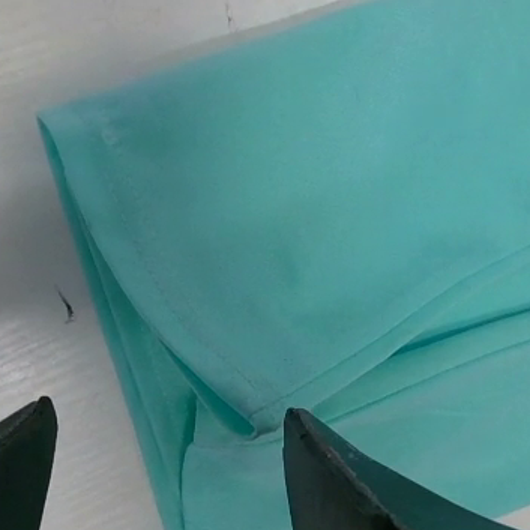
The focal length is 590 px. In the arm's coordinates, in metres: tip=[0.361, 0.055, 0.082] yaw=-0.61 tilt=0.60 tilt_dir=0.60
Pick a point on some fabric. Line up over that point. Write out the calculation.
Fabric: at (385, 216)
Where the gripper would land: (130, 337)
Gap right in the image ~ 0.099 m
Gap up in the image ~ 0.042 m
Image right, in the arm's axes = (cos(yaw), sin(yaw)) = (cos(-0.61), sin(-0.61)) = (0.820, -0.573)
Image up, in the arm's axes = (-sin(yaw), cos(yaw)) = (0.573, 0.820)
Move = gap right * image right + gap up * image up = 0.099 * (0.820, -0.573) + 0.042 * (0.573, 0.820) = (0.105, -0.022) m
New position = tip + move = (0.361, 0.055) + (0.105, -0.022) = (0.466, 0.033) m
Length of the move = sqrt(0.105**2 + (-0.022)**2) = 0.107 m
Lined up already (within 0.02 m)? 0.107 >= 0.02, so no
